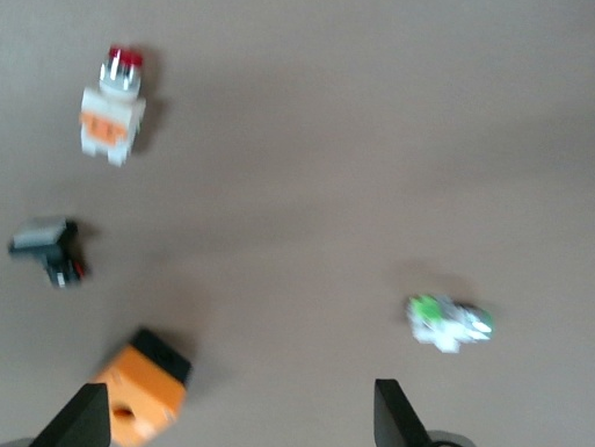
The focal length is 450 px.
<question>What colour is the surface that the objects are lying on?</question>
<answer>The surface is a plain greyish beige.</answer>
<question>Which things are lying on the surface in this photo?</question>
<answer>Four small plastic parts, possibly buttons or switches</answer>
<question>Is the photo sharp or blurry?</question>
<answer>The photo is rather blurry, with the small parts looking soft and smeared.</answer>
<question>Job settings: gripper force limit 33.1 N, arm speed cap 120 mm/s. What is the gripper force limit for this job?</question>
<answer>The gripper force limit is 33.1 N.</answer>
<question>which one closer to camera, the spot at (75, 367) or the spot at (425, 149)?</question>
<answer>the spot at (425, 149)</answer>
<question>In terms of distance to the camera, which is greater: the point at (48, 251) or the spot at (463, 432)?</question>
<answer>the spot at (463, 432)</answer>
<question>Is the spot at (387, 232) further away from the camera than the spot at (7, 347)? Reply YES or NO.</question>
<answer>NO</answer>
